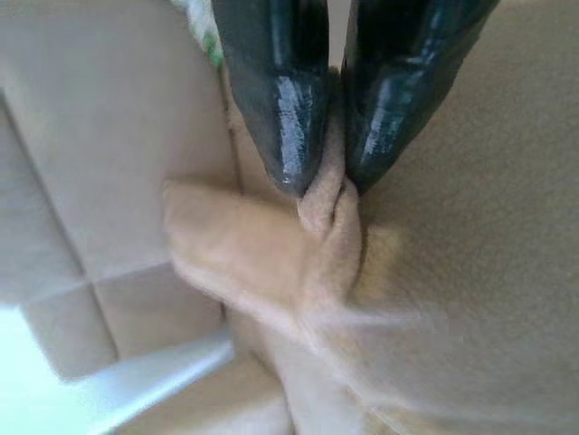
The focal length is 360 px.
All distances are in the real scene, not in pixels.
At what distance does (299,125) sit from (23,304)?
955mm

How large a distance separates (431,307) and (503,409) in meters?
0.039

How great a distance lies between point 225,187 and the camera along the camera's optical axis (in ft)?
2.820

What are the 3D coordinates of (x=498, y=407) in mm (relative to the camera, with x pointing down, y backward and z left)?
(51, -102, -58)

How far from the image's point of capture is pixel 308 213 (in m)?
0.083

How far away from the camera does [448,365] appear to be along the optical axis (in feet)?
0.321

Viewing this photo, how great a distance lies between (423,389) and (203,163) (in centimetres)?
78.1

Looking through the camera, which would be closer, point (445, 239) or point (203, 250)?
point (445, 239)

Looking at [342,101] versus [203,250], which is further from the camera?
[203,250]

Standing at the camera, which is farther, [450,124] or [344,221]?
[450,124]

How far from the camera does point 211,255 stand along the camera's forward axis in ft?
2.271

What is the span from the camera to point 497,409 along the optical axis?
0.335ft

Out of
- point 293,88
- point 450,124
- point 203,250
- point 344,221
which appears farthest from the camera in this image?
point 203,250

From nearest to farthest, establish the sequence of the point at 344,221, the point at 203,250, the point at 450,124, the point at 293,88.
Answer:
the point at 293,88, the point at 344,221, the point at 450,124, the point at 203,250

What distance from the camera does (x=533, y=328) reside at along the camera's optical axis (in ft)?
0.318

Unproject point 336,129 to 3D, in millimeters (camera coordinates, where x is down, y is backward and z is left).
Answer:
(-19, -74, -9)

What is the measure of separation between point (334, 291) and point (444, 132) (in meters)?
0.055

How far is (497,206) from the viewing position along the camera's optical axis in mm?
98

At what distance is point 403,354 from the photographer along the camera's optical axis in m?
0.098

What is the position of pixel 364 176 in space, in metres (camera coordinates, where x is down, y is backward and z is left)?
(-0.010, -0.078, -0.016)

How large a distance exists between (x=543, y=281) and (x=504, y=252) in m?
0.013

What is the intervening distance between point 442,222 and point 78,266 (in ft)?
2.896

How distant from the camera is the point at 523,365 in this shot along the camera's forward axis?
0.323 feet
